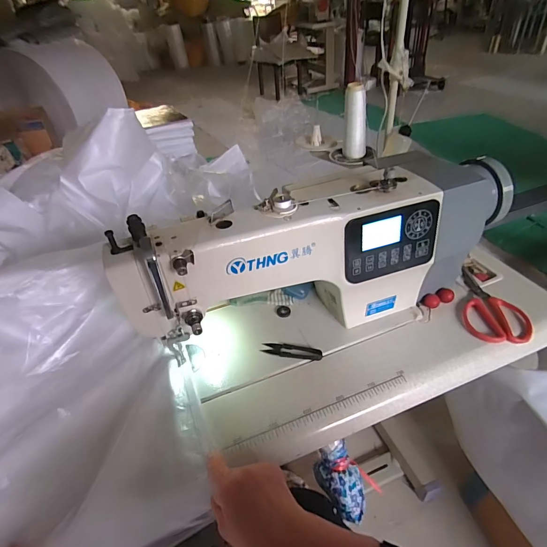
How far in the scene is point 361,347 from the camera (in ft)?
1.892

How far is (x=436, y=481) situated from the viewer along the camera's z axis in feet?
3.485

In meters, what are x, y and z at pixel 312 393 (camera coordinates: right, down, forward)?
(0.056, 0.175, 0.519)

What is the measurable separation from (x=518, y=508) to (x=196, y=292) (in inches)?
35.08

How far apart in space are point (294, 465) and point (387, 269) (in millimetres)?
790

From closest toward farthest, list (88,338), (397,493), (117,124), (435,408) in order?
(88,338)
(117,124)
(397,493)
(435,408)

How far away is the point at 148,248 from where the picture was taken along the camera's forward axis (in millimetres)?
395

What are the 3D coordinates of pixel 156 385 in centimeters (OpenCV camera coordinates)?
(-17.6, 16.9, 53.8)

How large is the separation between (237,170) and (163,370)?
165.1 centimetres

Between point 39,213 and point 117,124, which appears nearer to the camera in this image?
point 117,124

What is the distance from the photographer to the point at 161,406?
0.511 m

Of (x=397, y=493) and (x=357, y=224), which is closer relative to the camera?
(x=357, y=224)

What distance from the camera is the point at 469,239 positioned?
0.608 meters

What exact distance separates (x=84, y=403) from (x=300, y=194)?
0.420 meters

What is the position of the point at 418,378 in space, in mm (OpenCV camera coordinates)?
(218, 158, 535)

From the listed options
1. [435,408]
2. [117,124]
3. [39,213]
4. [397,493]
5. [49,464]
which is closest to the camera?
[49,464]

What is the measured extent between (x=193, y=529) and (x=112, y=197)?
0.778 metres

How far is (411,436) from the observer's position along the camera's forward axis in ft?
3.829

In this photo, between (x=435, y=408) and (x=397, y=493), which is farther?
(x=435, y=408)

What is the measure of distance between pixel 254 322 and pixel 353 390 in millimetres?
206

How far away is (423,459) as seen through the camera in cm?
110.3

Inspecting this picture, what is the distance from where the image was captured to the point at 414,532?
102.2 cm

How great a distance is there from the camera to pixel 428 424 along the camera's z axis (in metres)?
1.228
